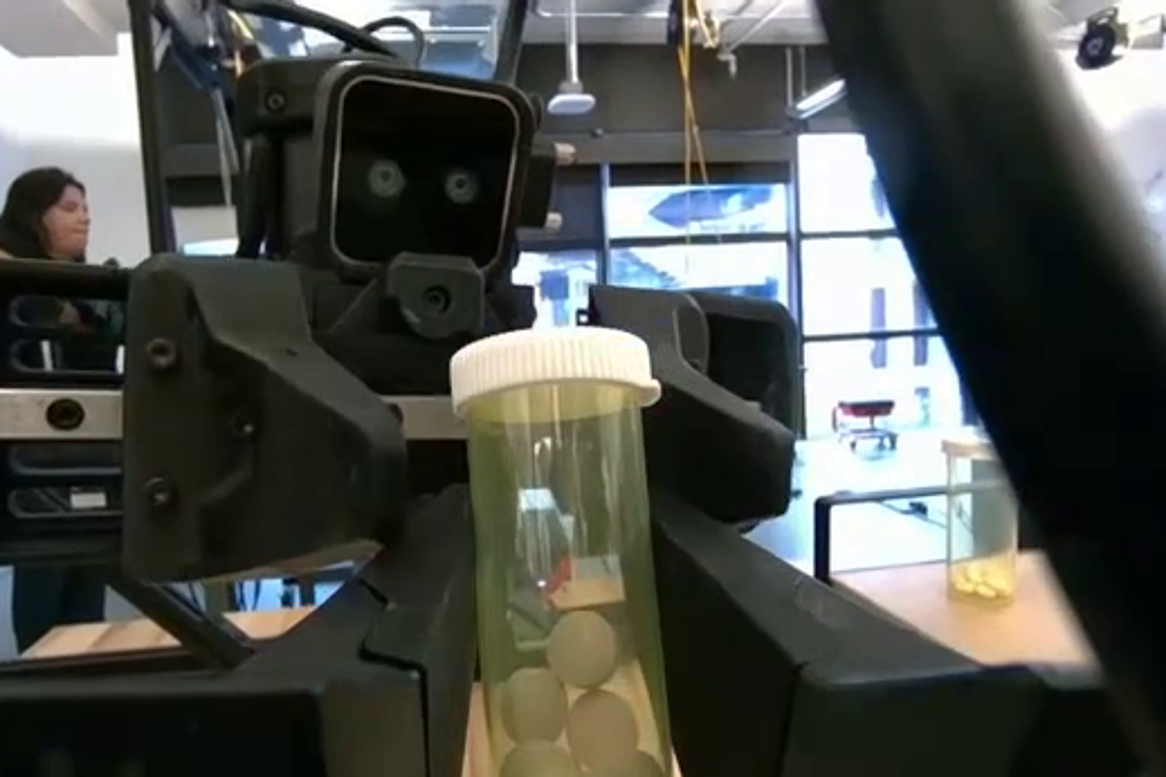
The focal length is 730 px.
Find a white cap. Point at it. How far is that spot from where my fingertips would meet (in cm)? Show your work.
Where the fingertips would meet: pixel (571, 520), depth ~ 10.9 cm
White cap: pixel (529, 358), depth ~ 8.7 cm
Ahead = object depth - fingertip depth = 8.7 - 10.9 = -2.2 cm
Right of the fingertips ~ -0.7 cm
Down from the fingertips ~ -2.3 cm
Total distance = sqrt(ahead**2 + right**2 + down**2) = sqrt((-2.2)**2 + (-0.7)**2 + (-2.3)**2) = 3.3 cm
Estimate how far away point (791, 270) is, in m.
4.14
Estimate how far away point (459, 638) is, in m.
0.07
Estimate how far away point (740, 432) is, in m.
0.10
